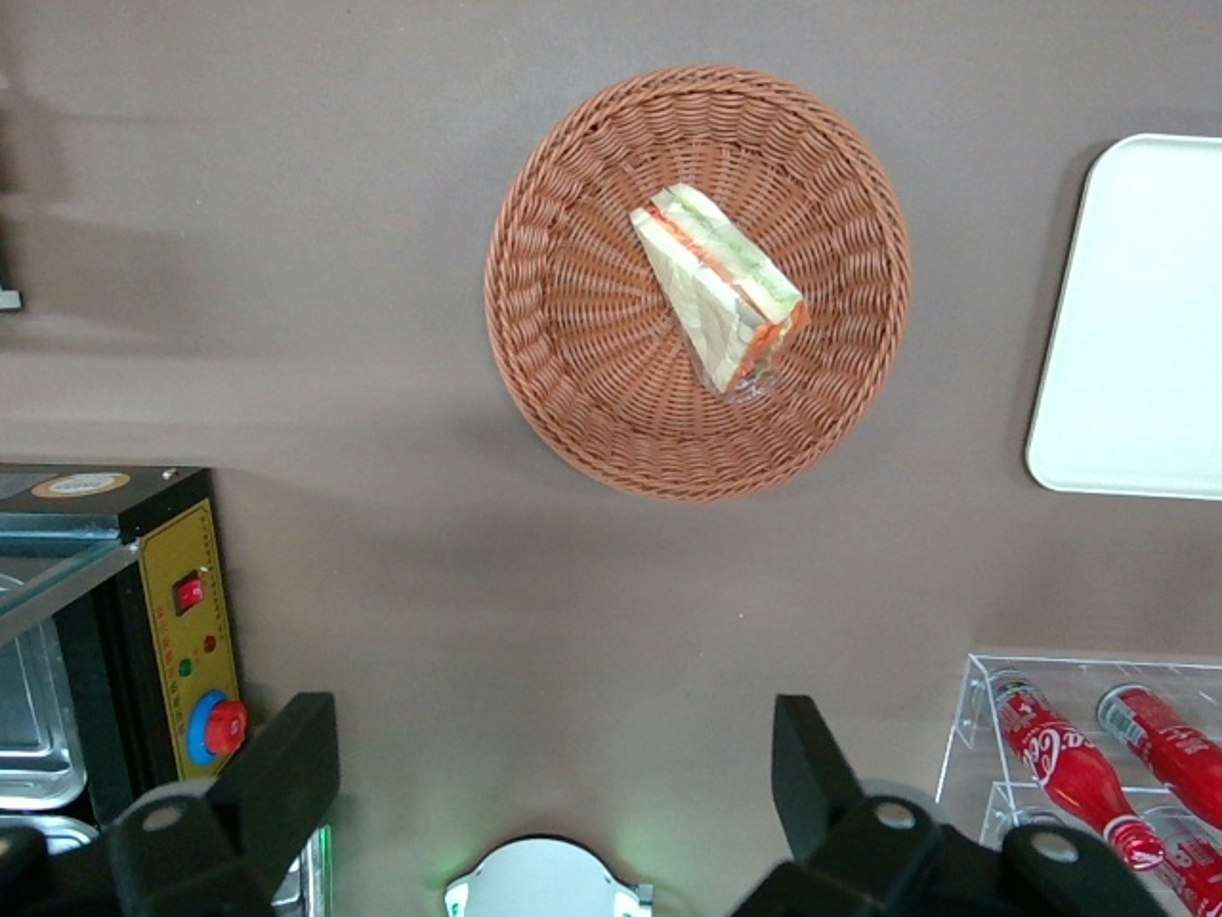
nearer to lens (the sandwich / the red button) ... The sandwich.
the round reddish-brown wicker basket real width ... 29.2 cm.
